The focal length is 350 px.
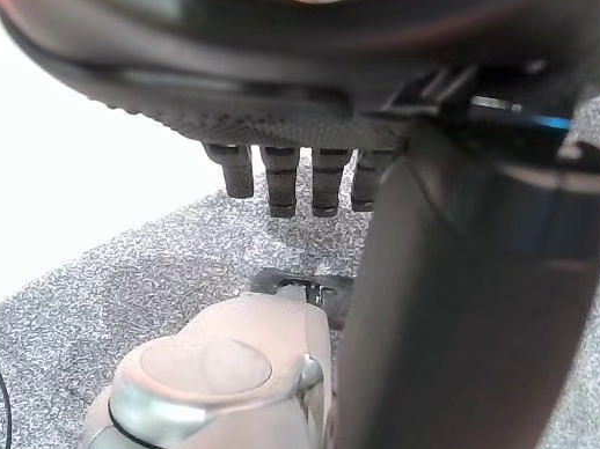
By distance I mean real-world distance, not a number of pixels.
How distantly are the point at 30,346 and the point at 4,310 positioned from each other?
5.9 cm

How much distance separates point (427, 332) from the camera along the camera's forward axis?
6.1 centimetres

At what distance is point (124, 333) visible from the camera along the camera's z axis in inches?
17.94

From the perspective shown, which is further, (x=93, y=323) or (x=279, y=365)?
(x=93, y=323)

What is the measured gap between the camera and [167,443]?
12.2 cm

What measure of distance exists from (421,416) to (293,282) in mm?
379

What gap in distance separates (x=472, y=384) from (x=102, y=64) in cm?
8.5

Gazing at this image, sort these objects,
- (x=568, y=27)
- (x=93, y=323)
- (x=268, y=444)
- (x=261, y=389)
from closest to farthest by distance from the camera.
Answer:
(x=568, y=27) < (x=268, y=444) < (x=261, y=389) < (x=93, y=323)

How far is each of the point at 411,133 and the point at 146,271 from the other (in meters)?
0.468

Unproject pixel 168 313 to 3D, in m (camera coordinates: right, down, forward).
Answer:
(-0.175, 0.118, 0.462)

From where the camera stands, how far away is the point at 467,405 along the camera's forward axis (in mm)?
61

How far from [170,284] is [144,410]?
0.358m

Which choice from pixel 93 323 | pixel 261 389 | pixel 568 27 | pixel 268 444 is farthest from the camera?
pixel 93 323

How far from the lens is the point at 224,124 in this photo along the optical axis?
7.9 cm

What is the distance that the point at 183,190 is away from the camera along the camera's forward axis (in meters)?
0.478

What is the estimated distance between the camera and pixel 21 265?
0.457m

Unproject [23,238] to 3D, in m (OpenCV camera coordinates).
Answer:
(-0.365, 0.019, 0.460)

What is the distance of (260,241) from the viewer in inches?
18.81

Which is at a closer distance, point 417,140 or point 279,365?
point 417,140

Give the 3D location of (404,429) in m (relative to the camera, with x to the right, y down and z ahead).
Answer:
(0.021, 0.040, 0.068)

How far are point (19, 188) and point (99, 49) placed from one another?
1.731 ft

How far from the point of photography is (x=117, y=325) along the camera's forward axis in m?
0.456

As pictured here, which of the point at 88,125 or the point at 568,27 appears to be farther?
the point at 88,125
